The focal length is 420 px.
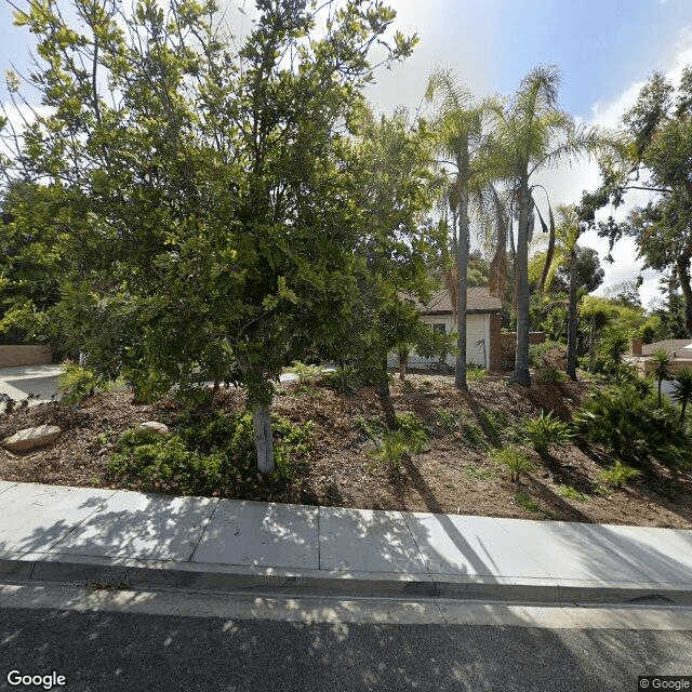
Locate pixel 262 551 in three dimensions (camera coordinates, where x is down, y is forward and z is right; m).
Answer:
(2.04, 4.16, -0.83)

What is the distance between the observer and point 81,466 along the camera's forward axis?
5.71m

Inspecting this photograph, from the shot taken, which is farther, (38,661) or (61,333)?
(61,333)

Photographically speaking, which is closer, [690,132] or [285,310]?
[285,310]

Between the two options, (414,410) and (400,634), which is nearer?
(400,634)

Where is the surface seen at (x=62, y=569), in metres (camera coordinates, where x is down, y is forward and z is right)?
(1.97, 3.72, -2.51)

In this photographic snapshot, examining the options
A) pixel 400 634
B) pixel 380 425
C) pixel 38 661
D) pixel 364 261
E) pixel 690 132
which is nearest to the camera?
pixel 38 661

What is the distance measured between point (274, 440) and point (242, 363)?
7.59ft

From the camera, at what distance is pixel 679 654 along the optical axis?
3324 millimetres

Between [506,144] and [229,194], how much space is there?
9.62 meters

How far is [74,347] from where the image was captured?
402cm

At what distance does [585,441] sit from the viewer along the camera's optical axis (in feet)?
28.7

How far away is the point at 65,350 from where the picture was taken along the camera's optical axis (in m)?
4.27

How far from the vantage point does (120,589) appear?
11.9 feet

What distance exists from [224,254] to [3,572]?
3.41 m

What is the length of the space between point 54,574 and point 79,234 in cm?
314

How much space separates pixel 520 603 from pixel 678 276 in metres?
16.3

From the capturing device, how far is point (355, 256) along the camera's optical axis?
4.50 metres

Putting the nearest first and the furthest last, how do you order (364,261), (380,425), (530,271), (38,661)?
1. (38,661)
2. (364,261)
3. (380,425)
4. (530,271)

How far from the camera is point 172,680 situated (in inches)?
107

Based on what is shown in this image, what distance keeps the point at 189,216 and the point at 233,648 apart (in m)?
3.74

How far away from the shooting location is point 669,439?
8070mm

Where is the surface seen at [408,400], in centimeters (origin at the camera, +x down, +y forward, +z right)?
(124, 952, 141)
